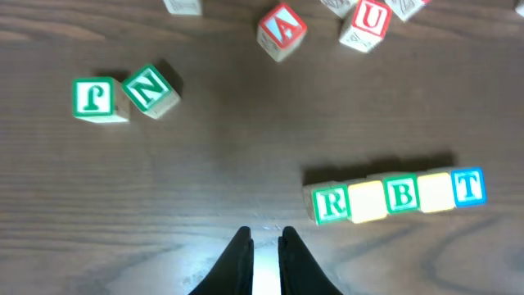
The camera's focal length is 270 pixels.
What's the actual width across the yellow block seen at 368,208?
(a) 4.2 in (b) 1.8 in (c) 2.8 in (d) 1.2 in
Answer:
d
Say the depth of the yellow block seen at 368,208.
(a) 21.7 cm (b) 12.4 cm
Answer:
a
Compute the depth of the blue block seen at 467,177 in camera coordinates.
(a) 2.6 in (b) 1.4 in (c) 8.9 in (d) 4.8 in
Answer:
c
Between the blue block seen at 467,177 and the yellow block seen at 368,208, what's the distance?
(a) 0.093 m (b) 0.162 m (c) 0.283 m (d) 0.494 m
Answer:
a
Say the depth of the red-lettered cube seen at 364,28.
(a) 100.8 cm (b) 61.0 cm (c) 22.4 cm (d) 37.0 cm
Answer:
c
